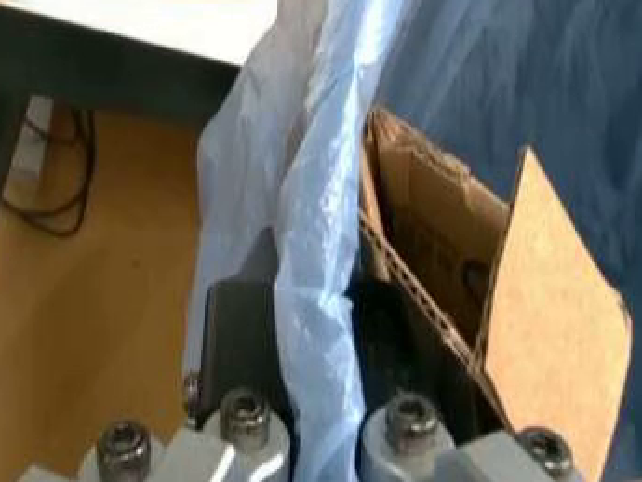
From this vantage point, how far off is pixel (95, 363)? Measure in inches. around 36.1 in
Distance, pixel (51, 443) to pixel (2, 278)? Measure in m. around 0.212 m
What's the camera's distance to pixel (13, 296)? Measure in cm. around 88.3 cm
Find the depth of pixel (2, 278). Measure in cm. around 88.2 cm
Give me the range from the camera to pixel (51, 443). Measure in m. around 0.832 m
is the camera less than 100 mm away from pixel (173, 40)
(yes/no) no
